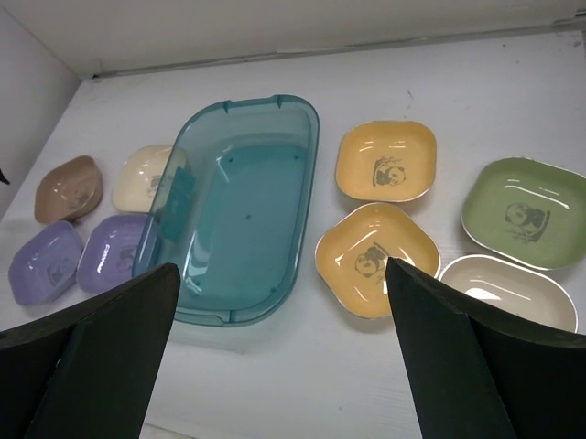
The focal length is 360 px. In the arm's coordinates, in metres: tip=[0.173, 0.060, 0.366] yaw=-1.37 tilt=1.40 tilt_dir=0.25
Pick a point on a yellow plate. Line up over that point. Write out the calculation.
Yellow plate: at (352, 251)
Spot straight below the gripper: (372, 374)
Error right in the picture ≈ -0.009 m
Error up in the picture ≈ 0.163 m
Picture right, in the arm's axes = (cos(yaw), sin(yaw)) = (cos(-1.37), sin(-1.37)) = (0.199, -0.980)
Picture up, in the arm's axes = (-sin(yaw), cos(yaw)) = (0.980, 0.199)
Move = error right × picture right + error up × picture up = -0.009 × (0.199, -0.980) + 0.163 × (0.980, 0.199) = (0.158, 0.041) m
Target = tip + move = (0.173, 0.060) + (0.158, 0.041) = (0.331, 0.101) m
Length of the move = √(0.158² + 0.041²) = 0.163 m
Lined up to begin with (within 0.02 m)? 0.163 ≥ 0.02, so no
